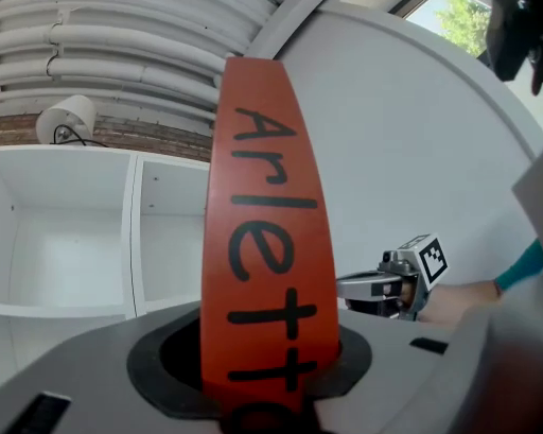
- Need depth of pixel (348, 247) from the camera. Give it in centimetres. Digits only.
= 57.5
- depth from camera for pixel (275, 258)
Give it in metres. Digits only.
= 0.067
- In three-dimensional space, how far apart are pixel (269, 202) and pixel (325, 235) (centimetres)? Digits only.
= 2.9
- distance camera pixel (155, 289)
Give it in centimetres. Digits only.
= 36.3
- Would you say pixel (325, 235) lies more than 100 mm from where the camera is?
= no
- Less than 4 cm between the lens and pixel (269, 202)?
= no
